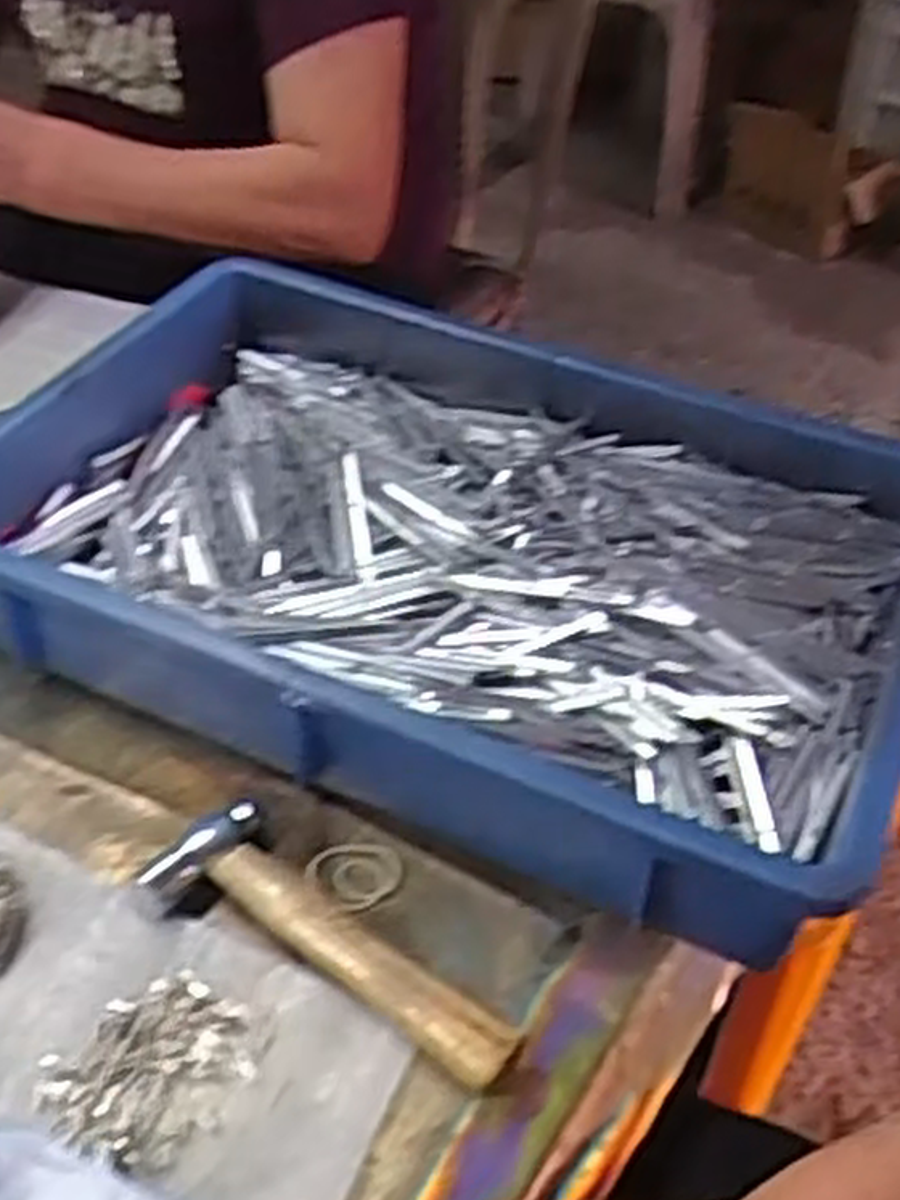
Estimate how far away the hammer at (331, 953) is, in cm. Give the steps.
Opposite edges: (182, 833), (484, 1089)
Real size across the view ≈ 15.1 cm
Size in pixels = √((484 − 182)² + (1089 − 833)²) = 396 px
Focal length ≈ 1280 px
Depth = focal length × real size / size in pixels = 1280 × 15.1 / 396 = 48.8 cm
